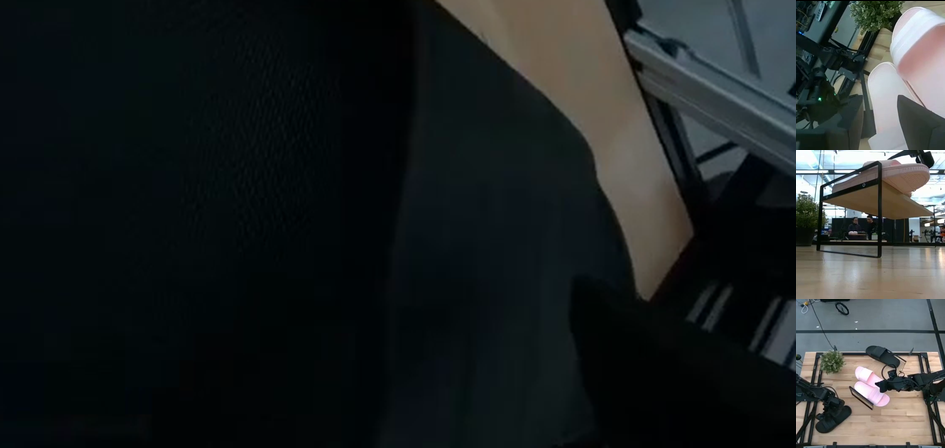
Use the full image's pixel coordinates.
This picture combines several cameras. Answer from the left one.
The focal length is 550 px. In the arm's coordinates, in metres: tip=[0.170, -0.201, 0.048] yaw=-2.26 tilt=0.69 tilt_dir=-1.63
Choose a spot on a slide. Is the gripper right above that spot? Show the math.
Slide: at (221, 190)
Spot straight below the gripper: (385, 288)
Gap right in the picture ≈ -0.041 m
Gap up in the picture ≈ 0.025 m
Picture right, in the arm's axes = (cos(yaw), sin(yaw)) = (cos(-2.26), sin(-2.26)) = (-0.636, -0.772)
Picture up, in the arm's axes = (-sin(yaw), cos(yaw)) = (0.772, -0.636)
Move = gap right × picture right + gap up × picture up = -0.041 × (-0.636, -0.772) + 0.025 × (0.772, -0.636) = (0.045, 0.016) m
Target = tip + move = (0.170, -0.201) + (0.045, 0.016) = (0.215, -0.185) m
Distance to move = √(0.045² + 0.016²) = 0.048 m
Lined up (within 0.02 m)? 0.048 ≥ 0.02, so no
